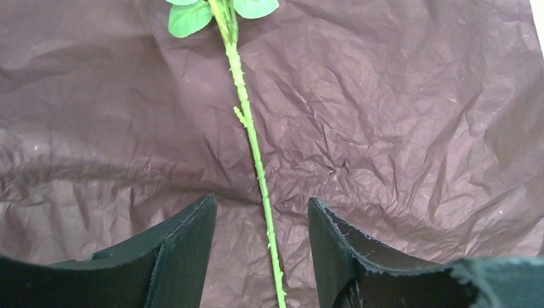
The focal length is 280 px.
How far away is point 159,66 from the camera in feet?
0.54

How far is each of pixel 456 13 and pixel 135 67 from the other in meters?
0.23

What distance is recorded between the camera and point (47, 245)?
166 mm

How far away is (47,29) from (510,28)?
327 mm

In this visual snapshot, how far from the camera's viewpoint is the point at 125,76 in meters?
0.16

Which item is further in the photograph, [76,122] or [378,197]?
[378,197]

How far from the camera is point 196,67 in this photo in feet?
0.56

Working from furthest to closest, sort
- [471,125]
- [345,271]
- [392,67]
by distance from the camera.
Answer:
1. [471,125]
2. [392,67]
3. [345,271]

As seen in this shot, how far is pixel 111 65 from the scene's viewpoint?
16.2 centimetres

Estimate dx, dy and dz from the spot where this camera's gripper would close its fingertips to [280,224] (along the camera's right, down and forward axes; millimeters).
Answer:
(10, 26, 53)

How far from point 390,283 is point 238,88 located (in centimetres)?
14.7

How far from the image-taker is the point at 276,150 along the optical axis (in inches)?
7.43

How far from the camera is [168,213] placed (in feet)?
0.58

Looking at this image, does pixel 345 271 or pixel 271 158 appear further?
pixel 271 158

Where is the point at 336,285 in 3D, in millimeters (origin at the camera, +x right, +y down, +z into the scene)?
(18, 39, 83)

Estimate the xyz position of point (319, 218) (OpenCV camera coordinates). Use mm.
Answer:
(18, 26, 112)

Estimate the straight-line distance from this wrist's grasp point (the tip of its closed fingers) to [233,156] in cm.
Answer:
4.5

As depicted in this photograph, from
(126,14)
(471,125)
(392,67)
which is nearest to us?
(126,14)

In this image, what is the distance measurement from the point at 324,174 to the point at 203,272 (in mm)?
112

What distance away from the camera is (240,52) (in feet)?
0.58

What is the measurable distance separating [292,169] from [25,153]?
0.16 m

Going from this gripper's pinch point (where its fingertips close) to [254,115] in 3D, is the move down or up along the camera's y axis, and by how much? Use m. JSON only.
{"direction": "up", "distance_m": 0.051}

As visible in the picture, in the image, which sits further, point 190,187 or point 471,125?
point 471,125

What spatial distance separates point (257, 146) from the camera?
0.18 m

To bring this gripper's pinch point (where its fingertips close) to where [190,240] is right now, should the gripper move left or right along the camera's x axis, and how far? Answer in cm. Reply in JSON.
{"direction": "left", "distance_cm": 2.4}

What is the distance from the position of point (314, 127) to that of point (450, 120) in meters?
0.12

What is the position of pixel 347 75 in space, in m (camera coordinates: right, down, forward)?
(0.051, -0.057, 0.196)
